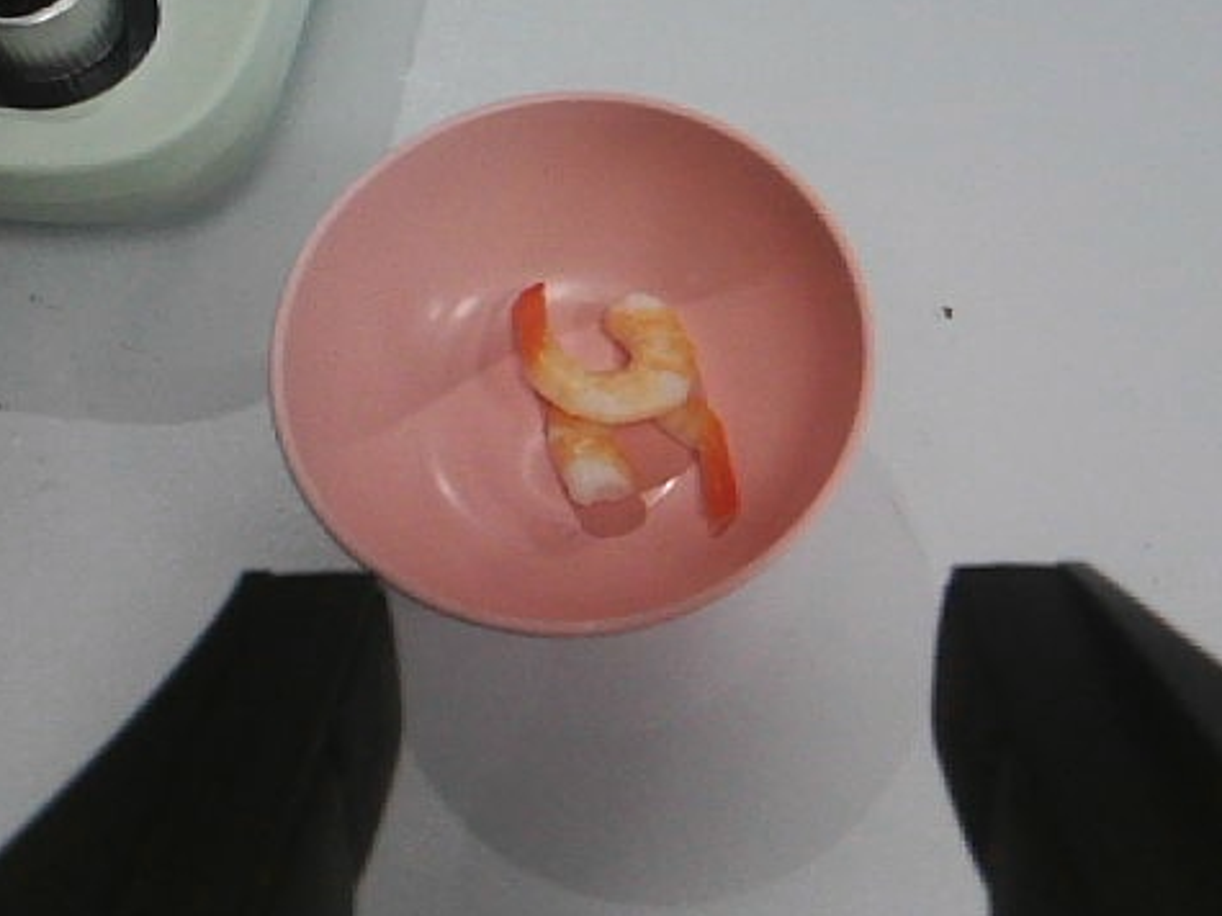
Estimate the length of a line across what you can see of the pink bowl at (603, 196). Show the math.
Actual size ≈ 13.2 cm
Opposite edges: (271, 365), (868, 365)
Size in pixels = 868 − 271 = 597 px
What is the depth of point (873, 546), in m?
0.322
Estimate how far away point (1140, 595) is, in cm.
31.7
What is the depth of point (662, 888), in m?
0.287
